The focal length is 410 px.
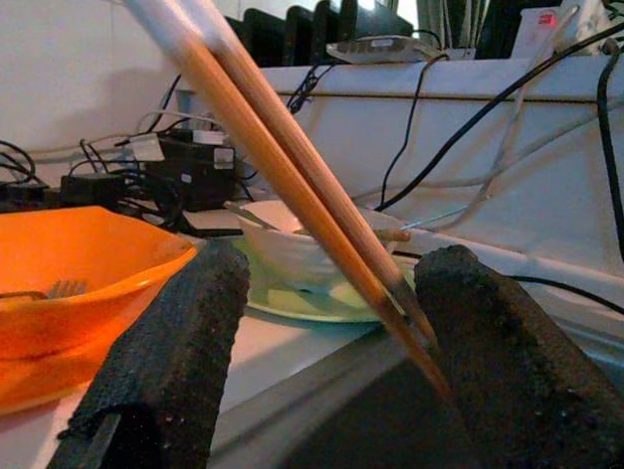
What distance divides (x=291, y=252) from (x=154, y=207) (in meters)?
0.323

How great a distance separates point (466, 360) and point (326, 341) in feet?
0.727

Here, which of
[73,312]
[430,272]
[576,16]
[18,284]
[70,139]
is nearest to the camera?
[430,272]

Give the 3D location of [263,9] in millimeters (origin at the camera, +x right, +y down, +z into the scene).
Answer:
(-107, -495, 883)

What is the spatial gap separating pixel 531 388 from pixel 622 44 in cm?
41.8

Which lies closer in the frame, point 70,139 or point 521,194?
point 521,194

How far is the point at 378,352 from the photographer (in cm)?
28.8

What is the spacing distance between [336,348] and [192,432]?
22.9 centimetres

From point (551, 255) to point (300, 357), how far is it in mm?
289

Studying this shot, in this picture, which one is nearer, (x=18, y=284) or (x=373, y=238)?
(x=373, y=238)

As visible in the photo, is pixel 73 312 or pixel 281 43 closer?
pixel 73 312

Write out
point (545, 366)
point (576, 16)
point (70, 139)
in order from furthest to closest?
point (70, 139) → point (576, 16) → point (545, 366)

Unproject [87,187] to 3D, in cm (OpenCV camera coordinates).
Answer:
(-26.6, -5.5, 47.5)

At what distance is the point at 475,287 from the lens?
3.21 inches

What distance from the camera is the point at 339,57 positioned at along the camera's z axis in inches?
19.57

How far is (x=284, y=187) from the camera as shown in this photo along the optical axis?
84 mm

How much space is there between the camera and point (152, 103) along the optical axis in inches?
29.76

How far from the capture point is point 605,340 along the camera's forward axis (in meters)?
0.328

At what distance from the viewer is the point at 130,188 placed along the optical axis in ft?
1.759

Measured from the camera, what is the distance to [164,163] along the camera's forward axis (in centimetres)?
64.7

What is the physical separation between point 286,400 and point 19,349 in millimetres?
138

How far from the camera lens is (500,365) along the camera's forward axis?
0.071m

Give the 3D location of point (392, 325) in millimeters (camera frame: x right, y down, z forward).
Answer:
(21, 24, 108)
